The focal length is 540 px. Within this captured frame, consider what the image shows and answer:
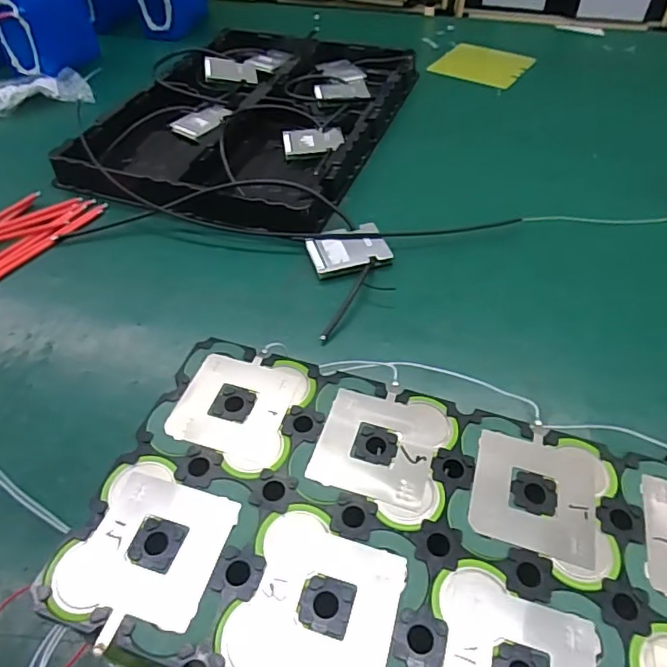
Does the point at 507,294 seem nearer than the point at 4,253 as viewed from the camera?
Yes

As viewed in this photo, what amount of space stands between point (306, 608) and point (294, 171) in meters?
0.570

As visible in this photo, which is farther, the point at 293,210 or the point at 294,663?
the point at 293,210

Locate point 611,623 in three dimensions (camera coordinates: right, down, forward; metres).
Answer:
(0.099, 0.104, 0.191)

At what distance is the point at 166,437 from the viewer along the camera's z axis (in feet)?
0.776

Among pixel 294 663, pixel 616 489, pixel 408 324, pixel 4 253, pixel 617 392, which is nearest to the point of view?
pixel 294 663

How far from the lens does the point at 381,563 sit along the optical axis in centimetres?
20.2

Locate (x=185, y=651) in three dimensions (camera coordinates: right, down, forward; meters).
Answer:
(-0.050, 0.108, 0.181)

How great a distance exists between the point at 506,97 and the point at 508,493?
30.28 inches

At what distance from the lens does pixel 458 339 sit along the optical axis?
0.484 meters

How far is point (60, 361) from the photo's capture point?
0.477m

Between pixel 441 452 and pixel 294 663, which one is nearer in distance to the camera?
pixel 294 663

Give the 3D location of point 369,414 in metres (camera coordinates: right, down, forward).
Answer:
(0.017, 0.037, 0.249)

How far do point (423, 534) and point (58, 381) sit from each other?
1.216ft

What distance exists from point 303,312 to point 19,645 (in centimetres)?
32.8

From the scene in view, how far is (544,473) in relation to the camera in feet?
0.756

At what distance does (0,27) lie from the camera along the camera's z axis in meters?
0.789

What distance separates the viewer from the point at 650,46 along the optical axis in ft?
3.038

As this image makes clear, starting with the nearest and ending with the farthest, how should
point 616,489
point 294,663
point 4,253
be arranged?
1. point 294,663
2. point 616,489
3. point 4,253

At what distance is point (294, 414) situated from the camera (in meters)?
0.247

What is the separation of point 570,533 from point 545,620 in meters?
0.037

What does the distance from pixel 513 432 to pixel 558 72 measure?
827 mm

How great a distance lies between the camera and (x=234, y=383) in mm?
258
